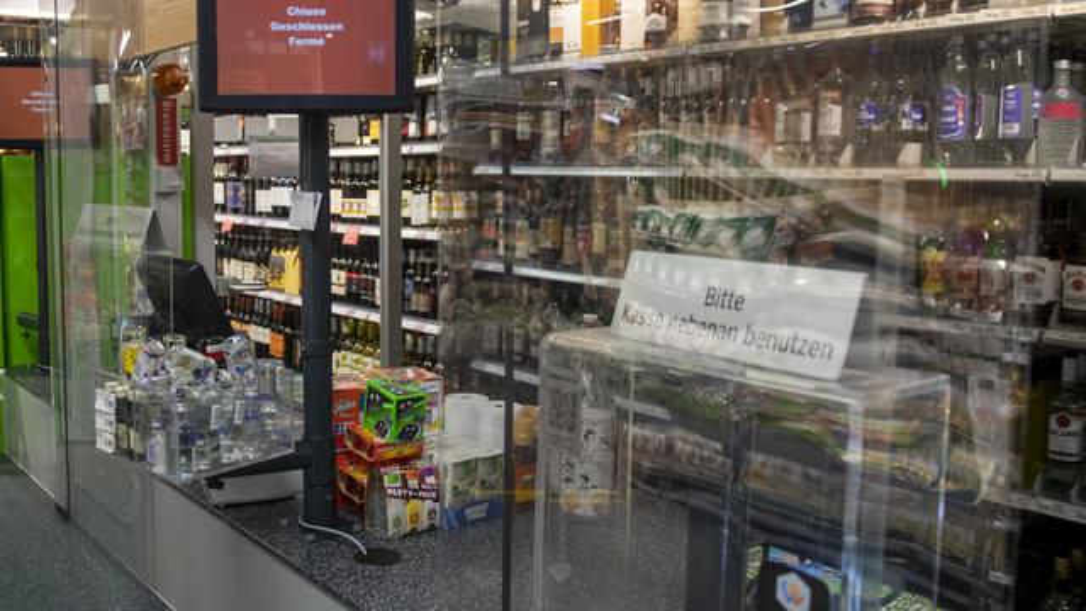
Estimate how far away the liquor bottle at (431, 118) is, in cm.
553.1
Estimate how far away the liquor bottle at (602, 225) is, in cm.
142.4
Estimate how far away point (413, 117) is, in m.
5.566
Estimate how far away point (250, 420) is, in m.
2.465
